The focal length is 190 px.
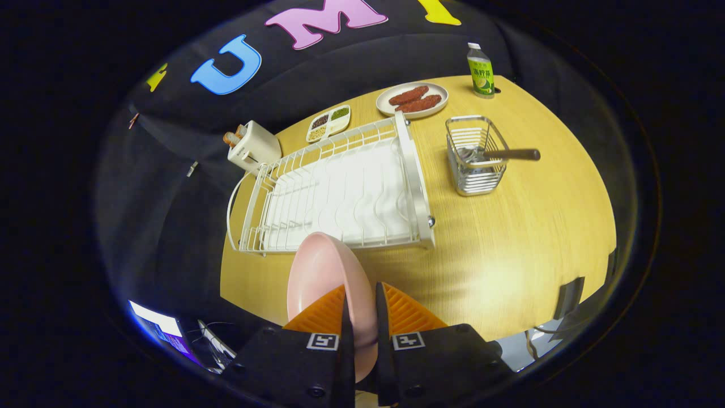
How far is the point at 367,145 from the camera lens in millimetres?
388

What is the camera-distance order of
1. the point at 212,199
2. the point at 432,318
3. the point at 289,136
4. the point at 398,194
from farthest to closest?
the point at 212,199 → the point at 289,136 → the point at 398,194 → the point at 432,318

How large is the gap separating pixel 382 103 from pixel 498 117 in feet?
1.05

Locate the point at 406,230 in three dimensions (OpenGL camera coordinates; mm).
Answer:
(60, -34, -284)

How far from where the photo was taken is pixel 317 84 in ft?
1.72

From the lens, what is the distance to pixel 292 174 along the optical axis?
471mm

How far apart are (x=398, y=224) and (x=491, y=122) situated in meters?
0.23

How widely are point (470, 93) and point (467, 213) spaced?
42.1cm

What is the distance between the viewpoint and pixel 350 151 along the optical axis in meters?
0.40

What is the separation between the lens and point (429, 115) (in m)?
0.38

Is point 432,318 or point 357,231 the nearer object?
point 432,318

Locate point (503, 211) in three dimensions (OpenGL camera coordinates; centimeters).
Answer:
(20.9, 0.0, -23.1)

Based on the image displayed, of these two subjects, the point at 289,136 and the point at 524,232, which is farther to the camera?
the point at 289,136

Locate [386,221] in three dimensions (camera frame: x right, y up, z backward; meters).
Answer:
(0.031, -0.020, -0.304)

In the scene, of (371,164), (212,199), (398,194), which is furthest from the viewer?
(212,199)

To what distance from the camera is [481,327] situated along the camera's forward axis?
176 millimetres

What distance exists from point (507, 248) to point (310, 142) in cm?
58.6

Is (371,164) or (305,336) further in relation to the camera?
(371,164)

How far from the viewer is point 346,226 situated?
13.07 inches

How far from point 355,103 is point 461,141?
43.6 cm

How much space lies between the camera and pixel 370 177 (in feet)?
1.16

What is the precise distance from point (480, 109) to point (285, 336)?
0.54 metres

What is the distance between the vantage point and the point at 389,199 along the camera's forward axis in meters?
0.32
